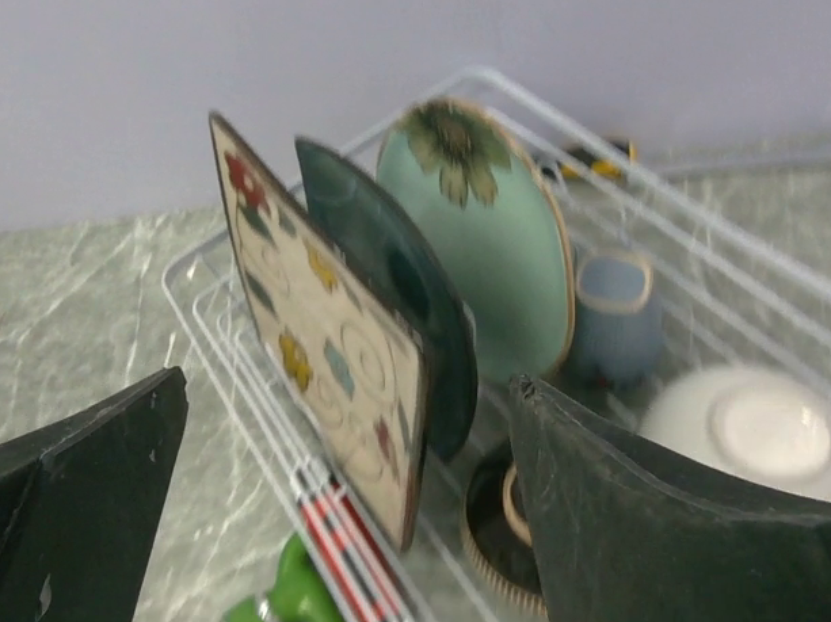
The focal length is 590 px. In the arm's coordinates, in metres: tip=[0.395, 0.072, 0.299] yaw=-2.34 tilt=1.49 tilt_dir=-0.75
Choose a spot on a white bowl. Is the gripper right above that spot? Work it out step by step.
White bowl: at (736, 416)
Where the gripper would land: (473, 586)
Offset right in the picture ≈ 0.154 m
Offset up in the picture ≈ 0.061 m
Picture right, in the arm's axes = (cos(yaw), sin(yaw)) = (cos(-2.34), sin(-2.34)) = (-0.696, -0.718)
Picture up, in the arm's axes = (-sin(yaw), cos(yaw)) = (0.718, -0.696)
Move = offset right · picture right + offset up · picture up = 0.154 · (-0.696, -0.718) + 0.061 · (0.718, -0.696) = (-0.063, -0.153) m
Goal = tip + move = (0.395, 0.072) + (-0.063, -0.153) = (0.332, -0.081) m
Distance to move = √((-0.063)² + (-0.153)²) = 0.165 m
Lined up (within 0.02 m)? 0.165 ≥ 0.02, so no
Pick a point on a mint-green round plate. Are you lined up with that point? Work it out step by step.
Mint-green round plate: at (461, 176)
Where the gripper would land: (473, 586)
Offset right in the picture ≈ 0.031 m (as if seen from straight overhead; perspective puts the point's pixel left of the landing spot)
Offset up in the picture ≈ 0.222 m
Picture right, in the arm's axes = (cos(yaw), sin(yaw)) = (cos(-2.34), sin(-2.34)) = (-0.696, -0.718)
Picture up, in the arm's axes = (-sin(yaw), cos(yaw)) = (0.718, -0.696)
Move = offset right · picture right + offset up · picture up = 0.031 · (-0.696, -0.718) + 0.222 · (0.718, -0.696) = (0.138, -0.177) m
Goal = tip + move = (0.395, 0.072) + (0.138, -0.177) = (0.533, -0.105) m
Distance to move = √(0.138² + (-0.177)²) = 0.224 m
Lined up (within 0.02 m)? 0.224 ≥ 0.02, so no
